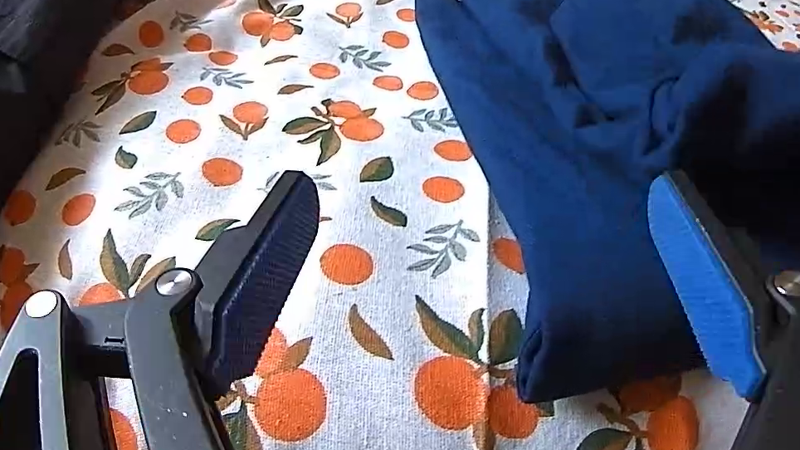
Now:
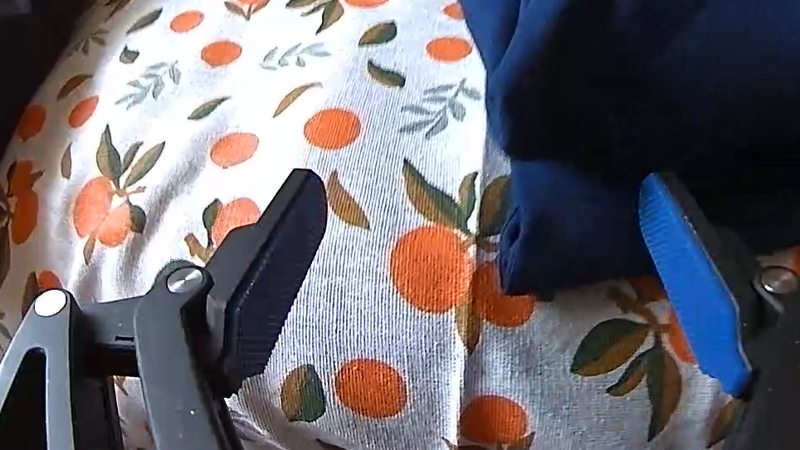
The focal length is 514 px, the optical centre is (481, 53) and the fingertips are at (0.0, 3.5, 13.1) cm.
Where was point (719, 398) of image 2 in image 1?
out of view
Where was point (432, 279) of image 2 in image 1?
[452, 402]
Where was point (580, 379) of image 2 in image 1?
out of view
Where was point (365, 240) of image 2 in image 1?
[390, 369]
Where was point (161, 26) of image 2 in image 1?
[156, 131]
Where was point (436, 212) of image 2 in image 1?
[449, 344]
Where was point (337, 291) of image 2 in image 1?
[367, 413]
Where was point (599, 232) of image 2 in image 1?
[599, 342]
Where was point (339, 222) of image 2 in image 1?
[365, 352]
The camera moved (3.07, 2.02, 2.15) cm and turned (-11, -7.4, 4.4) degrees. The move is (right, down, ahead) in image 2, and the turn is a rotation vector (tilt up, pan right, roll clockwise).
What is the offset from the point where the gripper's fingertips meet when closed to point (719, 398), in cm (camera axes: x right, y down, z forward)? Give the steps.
Match in image 1: out of view, so can't triangulate
Depth by eye: about 11.3 cm
Right of the camera: about 7.0 cm
Down from the camera: about 10.1 cm
Offset = (right, down, depth) - fingertips = (7.0, 10.1, 11.3) - (0.0, 3.5, 13.1) = (7.0, 6.6, -1.8) cm
Between the fingers? no
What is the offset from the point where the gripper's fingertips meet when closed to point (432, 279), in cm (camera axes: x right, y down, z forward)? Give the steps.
Match in image 1: (452, 402)
Lens distortion: noticeable, but triangulation still works here
Without the rotation = (452, 402) rotated by (11, 7.4, -4.4) degrees = (539, 273)
Parallax in x = 539 - 432 = 107 px
Pixels from centre = 539 - 481 = 58 px
Depth = (focal length * move right - pixels from centre * move ahead) / parallax = (514 * 3.07 - 58 * 2.15) / 107 = (1577.98 - 124.7) / 107 = 1453.28 / 107 = 13.6 cm
Right of the camera: about -1.4 cm
Down from the camera: about 6.4 cm
Offset = (right, down, depth) - fingertips = (-1.4, 6.4, 13.6) - (0.0, 3.5, 13.1) = (-1.4, 2.9, 0.5) cm
Between the fingers? no
